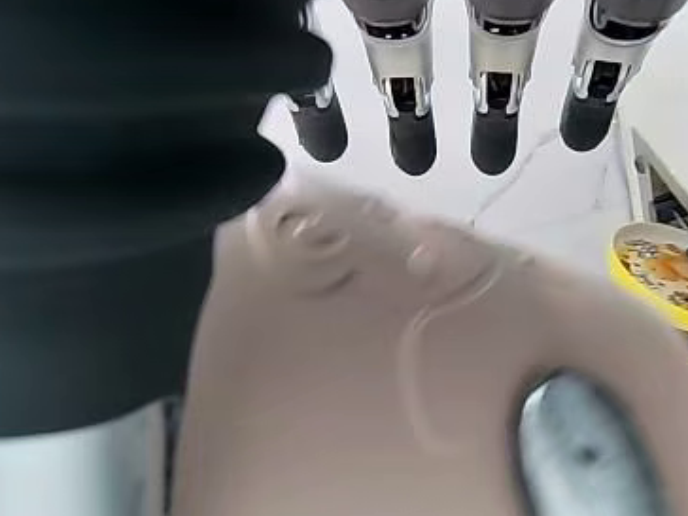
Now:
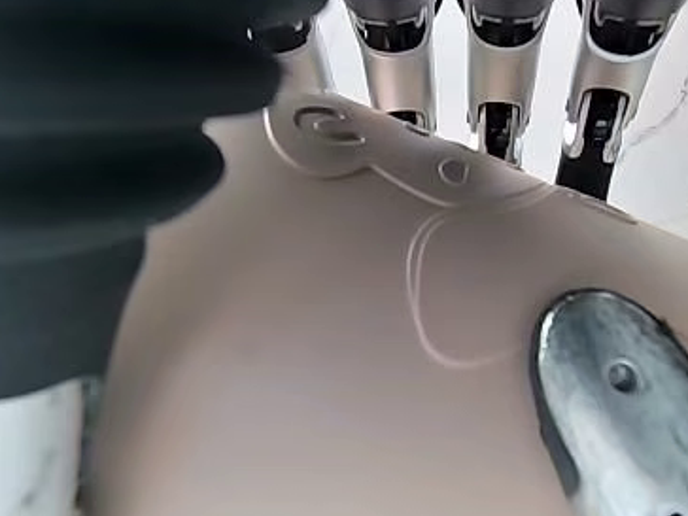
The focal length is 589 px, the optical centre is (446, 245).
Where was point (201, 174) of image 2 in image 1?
on the gripper
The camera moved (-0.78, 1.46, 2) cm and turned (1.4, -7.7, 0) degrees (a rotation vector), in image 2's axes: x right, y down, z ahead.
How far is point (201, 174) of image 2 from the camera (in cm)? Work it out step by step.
In image 1: it moves with the camera, so can't triangulate
Estimated depth ≈ 6.0 cm
